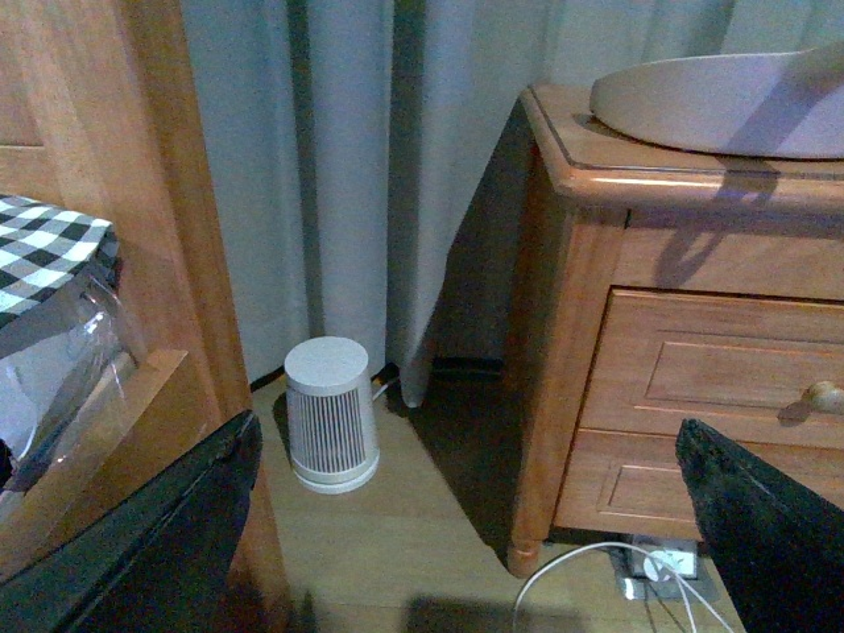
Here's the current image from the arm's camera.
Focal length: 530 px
> How far the fingers are from the glossy beige plastic handle in inches?
About 17 inches from the glossy beige plastic handle.
